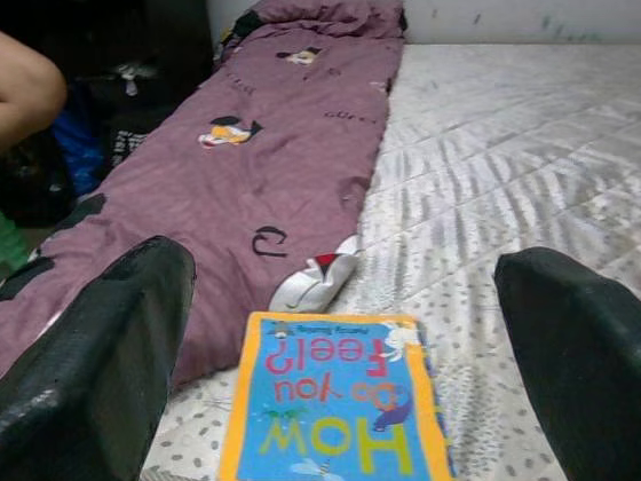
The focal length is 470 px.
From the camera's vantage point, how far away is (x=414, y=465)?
0.333m

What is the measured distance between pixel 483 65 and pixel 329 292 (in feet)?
3.117

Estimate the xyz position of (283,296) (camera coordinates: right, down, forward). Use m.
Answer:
(-0.037, 0.055, 0.461)

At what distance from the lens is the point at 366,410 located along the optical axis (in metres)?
0.370

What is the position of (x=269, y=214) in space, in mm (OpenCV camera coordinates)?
(-65, -33, 594)

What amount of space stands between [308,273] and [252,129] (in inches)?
17.41

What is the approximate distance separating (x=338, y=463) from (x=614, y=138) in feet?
2.455

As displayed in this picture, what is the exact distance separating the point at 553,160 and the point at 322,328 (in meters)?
0.510

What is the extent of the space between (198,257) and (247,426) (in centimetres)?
17.3

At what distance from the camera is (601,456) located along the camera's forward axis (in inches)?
2.73

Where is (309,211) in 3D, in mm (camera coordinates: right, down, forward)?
(-14, -37, 587)

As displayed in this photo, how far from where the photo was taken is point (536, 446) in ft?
1.160

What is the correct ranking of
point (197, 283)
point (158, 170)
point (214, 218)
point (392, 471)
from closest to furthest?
point (392, 471)
point (197, 283)
point (214, 218)
point (158, 170)

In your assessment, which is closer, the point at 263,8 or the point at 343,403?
the point at 343,403

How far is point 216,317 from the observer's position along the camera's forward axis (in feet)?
1.383

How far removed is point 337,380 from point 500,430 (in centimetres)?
13.3

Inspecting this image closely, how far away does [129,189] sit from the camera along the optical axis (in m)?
0.663

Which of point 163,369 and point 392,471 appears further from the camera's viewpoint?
point 392,471

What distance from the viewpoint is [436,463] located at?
1.095ft

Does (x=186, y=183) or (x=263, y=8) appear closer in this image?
(x=186, y=183)

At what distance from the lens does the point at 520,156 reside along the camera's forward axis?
753 millimetres

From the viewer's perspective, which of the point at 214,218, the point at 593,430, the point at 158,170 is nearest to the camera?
the point at 593,430

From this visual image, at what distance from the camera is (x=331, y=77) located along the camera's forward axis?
1.030 m
